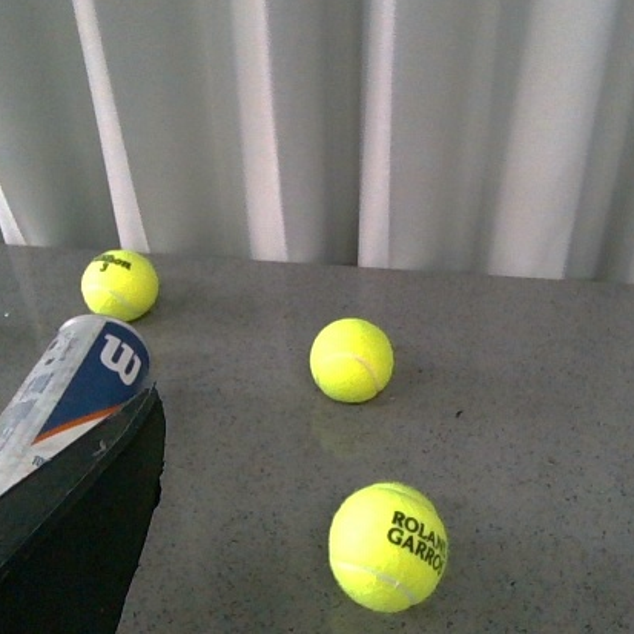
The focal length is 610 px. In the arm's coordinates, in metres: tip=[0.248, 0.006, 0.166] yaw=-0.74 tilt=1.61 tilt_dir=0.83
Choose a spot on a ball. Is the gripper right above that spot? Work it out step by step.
Ball: at (387, 538)
Going straight down, the gripper lands: below the image
Gap right in the image ≈ 0.003 m
Gap up in the image ≈ 0.142 m
Image right, in the arm's axes = (cos(yaw), sin(yaw)) = (cos(-0.74), sin(-0.74)) = (0.738, -0.674)
Image up, in the arm's axes = (-sin(yaw), cos(yaw)) = (0.674, 0.738)
Move = gap right × image right + gap up × image up = 0.003 × (0.738, -0.674) + 0.142 × (0.674, 0.738) = (0.098, 0.103) m
Target = tip + move = (0.248, 0.006) + (0.098, 0.103) = (0.346, 0.109) m
Distance to move = √(0.098² + 0.103²) = 0.142 m
Lined up (within 0.02 m)? 0.142 ≥ 0.02, so no
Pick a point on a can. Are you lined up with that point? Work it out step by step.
Can: at (91, 369)
Going straight down, the gripper lands: below the image
Gap right in the image ≈ -0.199 m
Gap up in the image ≈ 0.267 m
Image right, in the arm's axes = (cos(yaw), sin(yaw)) = (cos(-0.74), sin(-0.74)) = (0.738, -0.674)
Image up, in the arm's axes = (-sin(yaw), cos(yaw)) = (0.674, 0.738)
Move = gap right × image right + gap up × image up = -0.199 × (0.738, -0.674) + 0.267 × (0.674, 0.738) = (0.033, 0.331) m
Target = tip + move = (0.248, 0.006) + (0.033, 0.331) = (0.281, 0.337) m
Distance to move = √(0.033² + 0.331²) = 0.333 m
Lined up (within 0.02 m)? 0.333 ≥ 0.02, so no
